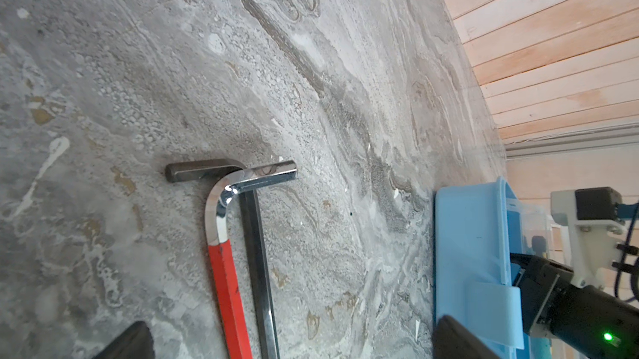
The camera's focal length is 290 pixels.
Would you say the claw sits to the right of the red hex key near (x=230, y=296)?
(1) Yes
(2) No

(1)

What lateral direction should the gripper take to retreat from the black hex key near (x=263, y=261)?
(1) right
(2) left

(1)

Is 10cm of forward travel too little to carry the fingertips to the point where they line up with the black hex key near (x=263, y=261)?
(1) Yes
(2) No

(2)

Looking at this image, if the gripper moves 2cm forward, will the fingertips travel beyond the red hex key near (x=230, y=296)?
(1) No
(2) Yes

(1)

